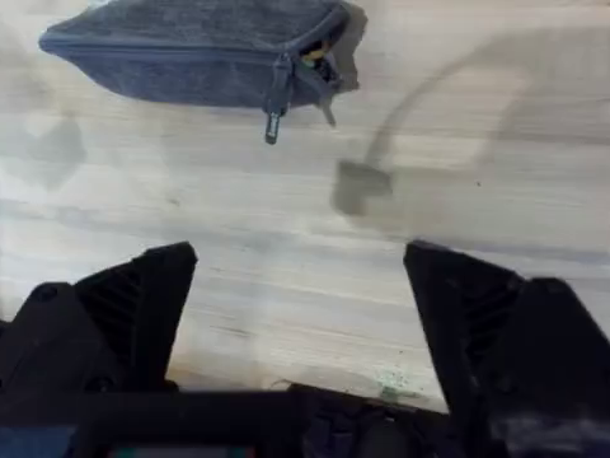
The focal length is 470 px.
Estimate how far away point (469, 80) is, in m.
0.342
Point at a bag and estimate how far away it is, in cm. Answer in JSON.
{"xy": [196, 51], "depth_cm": 31.2}
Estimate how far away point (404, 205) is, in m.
0.379
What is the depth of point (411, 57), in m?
0.350
